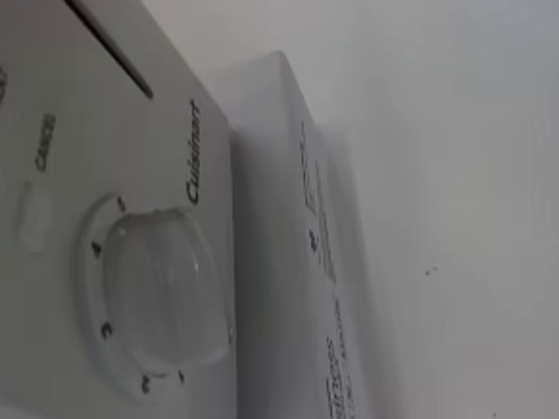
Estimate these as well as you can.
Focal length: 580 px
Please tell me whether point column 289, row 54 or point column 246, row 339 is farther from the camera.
point column 289, row 54

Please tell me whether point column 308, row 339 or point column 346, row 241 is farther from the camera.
point column 346, row 241

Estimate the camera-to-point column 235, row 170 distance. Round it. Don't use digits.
twenty-three centimetres

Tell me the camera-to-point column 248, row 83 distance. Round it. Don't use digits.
twenty-six centimetres

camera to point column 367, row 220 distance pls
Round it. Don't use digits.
twenty-seven centimetres

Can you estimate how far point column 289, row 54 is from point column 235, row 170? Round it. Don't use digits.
thirteen centimetres

